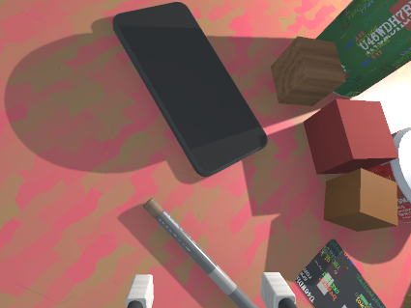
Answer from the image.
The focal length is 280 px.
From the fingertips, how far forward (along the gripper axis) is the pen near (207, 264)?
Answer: Roughly 3.1cm
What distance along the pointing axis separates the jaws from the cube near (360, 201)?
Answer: Roughly 5.8cm
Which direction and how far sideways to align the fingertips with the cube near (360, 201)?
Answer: Right: 11.9cm
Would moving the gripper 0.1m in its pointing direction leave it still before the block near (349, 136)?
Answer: No
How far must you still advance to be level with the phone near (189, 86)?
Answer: Roughly 8.9cm
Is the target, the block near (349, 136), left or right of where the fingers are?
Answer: Right
